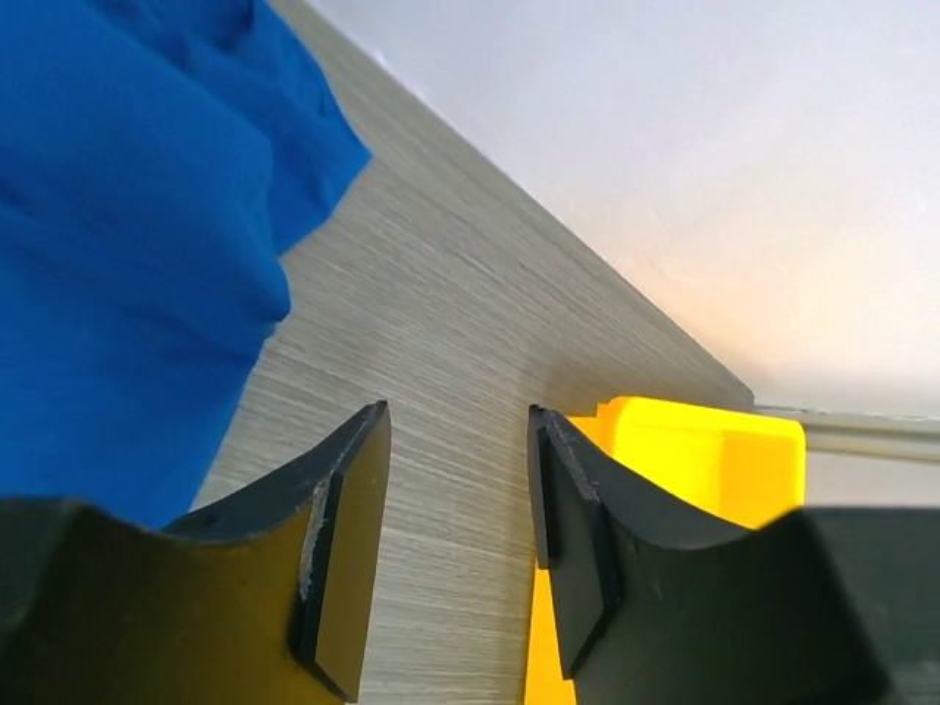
(1) How far forward until the jaws are level with the yellow bin at (x=732, y=463), in centimeters?
Solution: 15.0 centimetres
(2) Does reaching the blue cloth at (x=122, y=278) mean moving the hand left or right?
Solution: Left
(3) What's the along-axis gap between the gripper tips and the blue cloth at (x=122, y=278), in centimeters?
Solution: 5.3 centimetres
(4) For the next grasp on the yellow bin at (x=732, y=463), shift left or shift right?
Solution: Right
